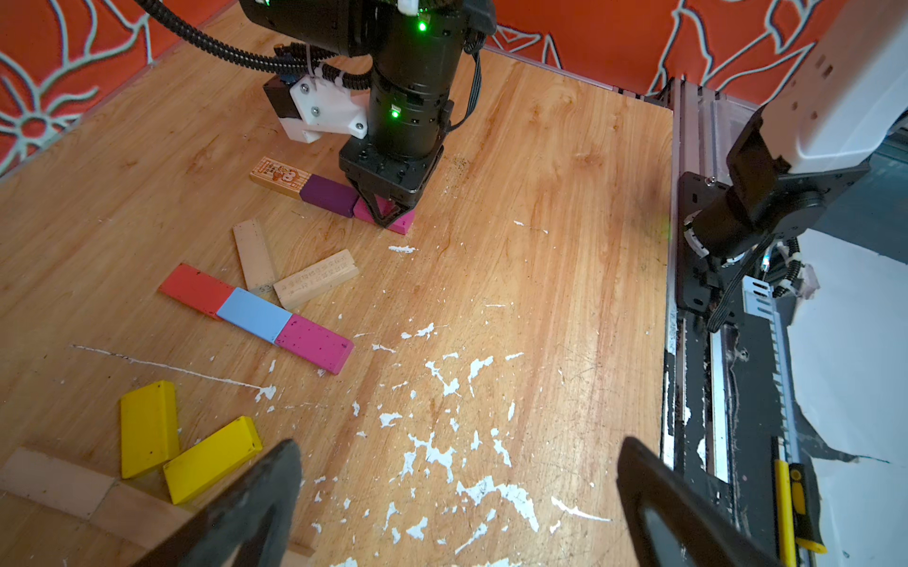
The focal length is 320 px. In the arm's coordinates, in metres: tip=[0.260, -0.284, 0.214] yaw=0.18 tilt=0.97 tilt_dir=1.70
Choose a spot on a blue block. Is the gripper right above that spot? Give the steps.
Blue block: at (254, 313)
Where the gripper would land: (440, 456)
Error right in the image ≈ -0.172 m
Error up in the image ≈ 0.106 m
Image right, in the arm's axes = (cos(yaw), sin(yaw)) = (cos(0.18), sin(0.18)) = (0.984, 0.179)
Image up, in the arm's axes = (-sin(yaw), cos(yaw)) = (-0.179, 0.984)
Move = error right × image right + error up × image up = -0.172 × (0.984, 0.179) + 0.106 × (-0.179, 0.984) = (-0.188, 0.074) m
New position = tip + move = (0.260, -0.284) + (-0.188, 0.074) = (0.072, -0.210) m
Distance to move = √((-0.188)² + 0.074²) = 0.202 m
Lined up (within 0.02 m)? 0.202 ≥ 0.02, so no
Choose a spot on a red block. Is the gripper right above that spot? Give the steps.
Red block: at (197, 289)
Where the gripper would land: (440, 456)
Error right in the image ≈ -0.228 m
Error up in the image ≈ 0.127 m
Image right, in the arm's axes = (cos(yaw), sin(yaw)) = (cos(0.18), sin(0.18)) = (0.984, 0.179)
Image up, in the arm's axes = (-sin(yaw), cos(yaw)) = (-0.179, 0.984)
Move = error right × image right + error up × image up = -0.228 × (0.984, 0.179) + 0.127 × (-0.179, 0.984) = (-0.247, 0.084) m
New position = tip + move = (0.260, -0.284) + (-0.247, 0.084) = (0.013, -0.200) m
Distance to move = √((-0.247)² + 0.084²) = 0.261 m
Lined up (within 0.02 m)? 0.261 ≥ 0.02, so no
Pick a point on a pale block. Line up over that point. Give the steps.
Pale block: at (254, 255)
Where the gripper would land: (440, 456)
Error right in the image ≈ -0.188 m
Error up in the image ≈ 0.163 m
Image right, in the arm's axes = (cos(yaw), sin(yaw)) = (cos(0.18), sin(0.18)) = (0.984, 0.179)
Image up, in the arm's axes = (-sin(yaw), cos(yaw)) = (-0.179, 0.984)
Move = error right × image right + error up × image up = -0.188 × (0.984, 0.179) + 0.163 × (-0.179, 0.984) = (-0.214, 0.127) m
New position = tip + move = (0.260, -0.284) + (-0.214, 0.127) = (0.046, -0.157) m
Distance to move = √((-0.214)² + 0.127²) = 0.249 m
Lined up before the move (within 0.02 m)? 0.249 ≥ 0.02, so no
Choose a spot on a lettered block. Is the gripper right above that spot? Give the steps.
Lettered block: at (314, 277)
Where the gripper would land: (440, 456)
Error right in the image ≈ -0.127 m
Error up in the image ≈ 0.144 m
Image right, in the arm's axes = (cos(yaw), sin(yaw)) = (cos(0.18), sin(0.18)) = (0.984, 0.179)
Image up, in the arm's axes = (-sin(yaw), cos(yaw)) = (-0.179, 0.984)
Move = error right × image right + error up × image up = -0.127 × (0.984, 0.179) + 0.144 × (-0.179, 0.984) = (-0.151, 0.119) m
New position = tip + move = (0.260, -0.284) + (-0.151, 0.119) = (0.109, -0.165) m
Distance to move = √((-0.151)² + 0.119²) = 0.192 m
Lined up (within 0.02 m)? 0.192 ≥ 0.02, so no
